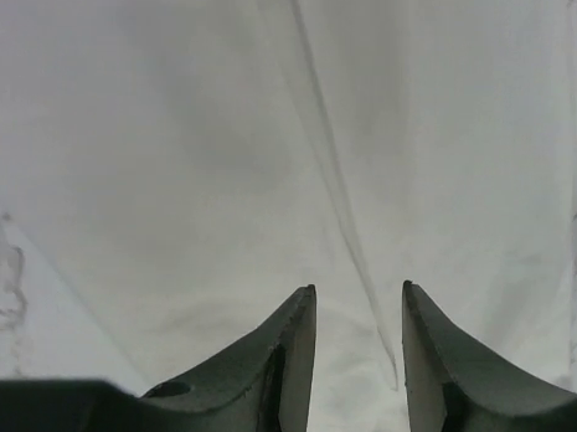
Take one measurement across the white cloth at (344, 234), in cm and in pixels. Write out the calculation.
Physical span: about 25.2 cm
Edge pixels: (30, 234), (568, 234)
Span in the image = 568 - 30 = 538 px
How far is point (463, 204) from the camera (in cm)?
23.3
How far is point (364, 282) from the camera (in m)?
0.230
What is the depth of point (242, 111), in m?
0.175
